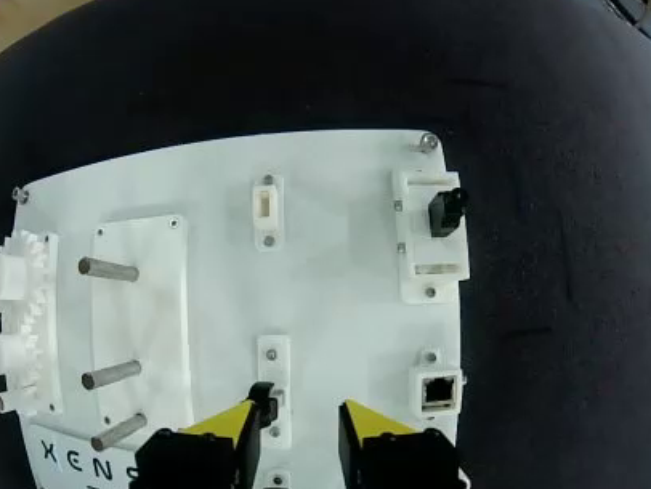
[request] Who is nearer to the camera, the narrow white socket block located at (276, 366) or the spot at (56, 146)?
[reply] The narrow white socket block located at (276, 366)
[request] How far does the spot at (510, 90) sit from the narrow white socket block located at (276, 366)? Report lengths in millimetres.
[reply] 231 millimetres
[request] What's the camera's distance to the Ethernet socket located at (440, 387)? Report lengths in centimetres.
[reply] 13.9 centimetres
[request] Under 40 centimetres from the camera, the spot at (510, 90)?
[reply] Yes
